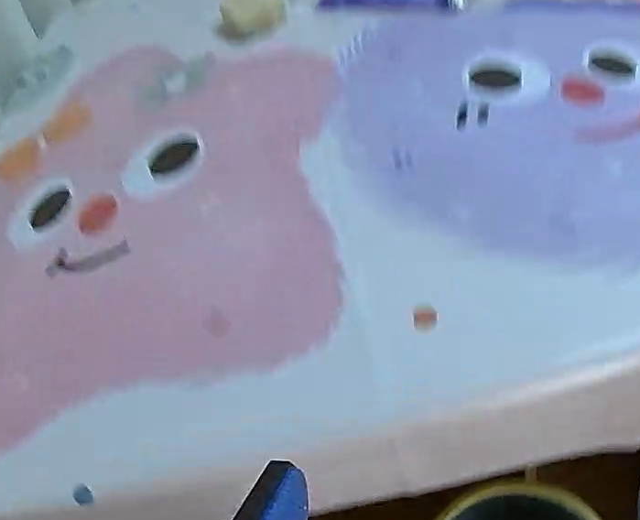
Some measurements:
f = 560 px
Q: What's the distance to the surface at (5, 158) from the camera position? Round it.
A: About 0.51 m
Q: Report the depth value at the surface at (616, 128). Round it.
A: About 0.37 m
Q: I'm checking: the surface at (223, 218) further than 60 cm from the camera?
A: No
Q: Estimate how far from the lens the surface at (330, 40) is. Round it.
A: About 0.49 m
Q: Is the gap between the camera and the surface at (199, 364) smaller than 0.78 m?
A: Yes
